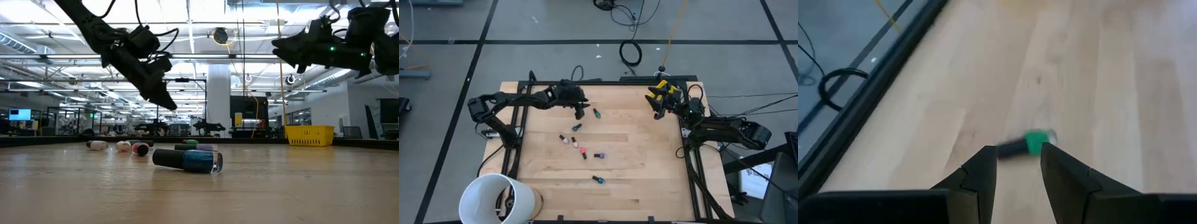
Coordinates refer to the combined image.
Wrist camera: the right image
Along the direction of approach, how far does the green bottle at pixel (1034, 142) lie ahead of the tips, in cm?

7.8cm

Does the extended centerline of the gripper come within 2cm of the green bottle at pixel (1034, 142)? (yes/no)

No

